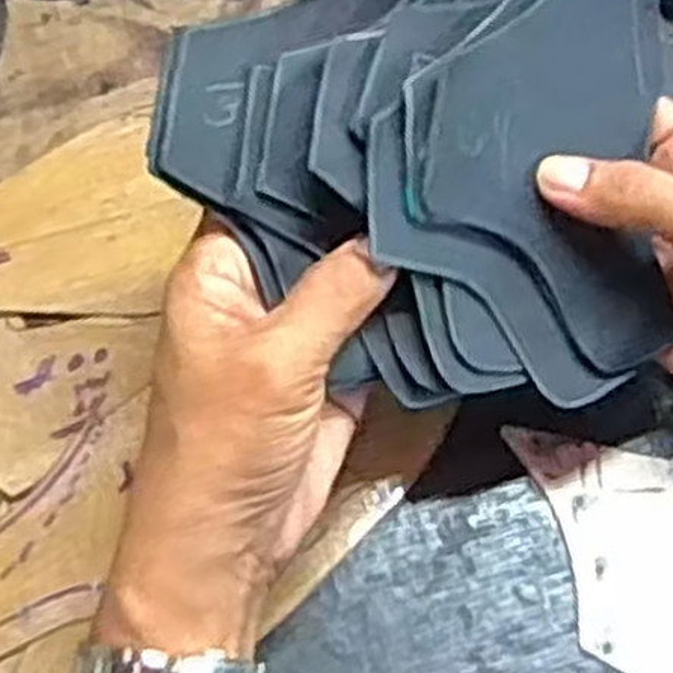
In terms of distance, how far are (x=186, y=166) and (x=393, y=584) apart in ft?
0.524

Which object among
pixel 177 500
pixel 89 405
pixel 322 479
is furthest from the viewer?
pixel 89 405

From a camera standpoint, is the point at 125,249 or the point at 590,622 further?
the point at 125,249

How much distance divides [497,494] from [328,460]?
71 millimetres

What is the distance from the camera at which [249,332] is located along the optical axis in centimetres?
33.8

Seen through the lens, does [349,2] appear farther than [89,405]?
No

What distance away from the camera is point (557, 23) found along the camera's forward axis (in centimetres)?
34.4

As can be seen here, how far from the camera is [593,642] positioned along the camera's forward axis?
15.04 inches

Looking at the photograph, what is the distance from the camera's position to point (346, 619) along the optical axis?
0.398 meters

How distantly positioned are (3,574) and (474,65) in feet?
0.752

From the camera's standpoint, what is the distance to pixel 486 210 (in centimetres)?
34.9

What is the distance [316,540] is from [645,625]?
0.114 meters

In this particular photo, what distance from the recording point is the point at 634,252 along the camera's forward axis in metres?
0.366

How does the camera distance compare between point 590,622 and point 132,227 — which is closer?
point 590,622

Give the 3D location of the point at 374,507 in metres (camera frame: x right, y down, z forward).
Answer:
(0.014, 0.059, 0.411)

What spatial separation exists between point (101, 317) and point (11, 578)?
9.6cm

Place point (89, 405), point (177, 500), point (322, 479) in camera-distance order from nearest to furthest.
point (177, 500) < point (322, 479) < point (89, 405)

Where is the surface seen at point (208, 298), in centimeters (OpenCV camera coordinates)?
(-3.6, -1.2, 34.4)

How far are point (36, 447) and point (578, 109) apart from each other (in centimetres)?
22.3

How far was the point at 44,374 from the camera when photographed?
1.454 ft

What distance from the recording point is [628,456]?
40.6 cm

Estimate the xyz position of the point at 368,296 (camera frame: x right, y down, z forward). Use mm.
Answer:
(10, -12, 345)

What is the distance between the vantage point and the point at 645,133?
1.189 ft
